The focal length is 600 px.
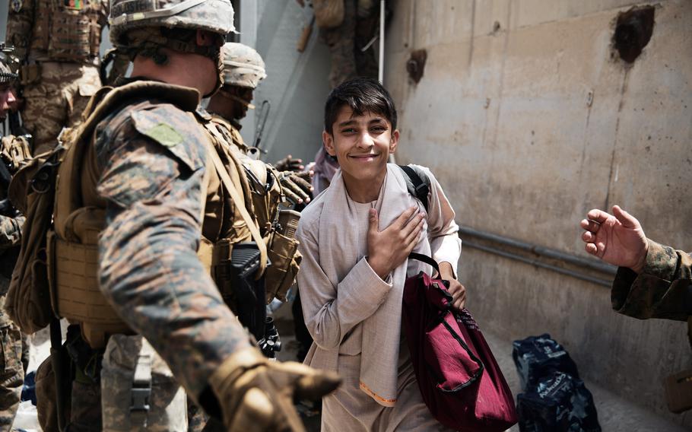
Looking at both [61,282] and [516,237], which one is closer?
[61,282]

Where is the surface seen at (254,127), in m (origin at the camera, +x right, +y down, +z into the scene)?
(-0.97, -0.94, 6.41)

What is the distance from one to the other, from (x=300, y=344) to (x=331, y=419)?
112 inches

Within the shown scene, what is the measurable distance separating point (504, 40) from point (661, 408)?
111 inches

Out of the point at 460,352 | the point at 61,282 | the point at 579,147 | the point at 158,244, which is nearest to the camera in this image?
the point at 158,244

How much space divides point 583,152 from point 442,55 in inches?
79.6

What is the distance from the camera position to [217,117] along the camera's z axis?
151 inches

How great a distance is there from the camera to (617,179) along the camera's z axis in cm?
367

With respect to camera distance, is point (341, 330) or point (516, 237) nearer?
point (341, 330)

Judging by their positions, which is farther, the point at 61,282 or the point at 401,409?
the point at 401,409

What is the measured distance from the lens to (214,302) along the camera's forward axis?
3.70ft

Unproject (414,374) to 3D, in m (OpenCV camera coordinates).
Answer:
(0.25, 0.59, 2.25)

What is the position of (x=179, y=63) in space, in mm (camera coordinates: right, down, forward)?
(-513, -468, 1858)

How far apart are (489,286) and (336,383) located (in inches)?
160

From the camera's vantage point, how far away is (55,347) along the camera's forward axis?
1.83 meters

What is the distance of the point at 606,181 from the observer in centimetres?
374

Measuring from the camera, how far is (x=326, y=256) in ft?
7.45

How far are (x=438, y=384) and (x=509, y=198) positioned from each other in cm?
286

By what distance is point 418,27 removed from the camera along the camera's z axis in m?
5.88

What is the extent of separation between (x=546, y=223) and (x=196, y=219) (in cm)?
340

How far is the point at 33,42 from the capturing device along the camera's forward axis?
195 inches

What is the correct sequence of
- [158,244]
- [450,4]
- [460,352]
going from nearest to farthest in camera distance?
[158,244], [460,352], [450,4]

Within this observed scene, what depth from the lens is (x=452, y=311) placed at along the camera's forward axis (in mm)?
2166
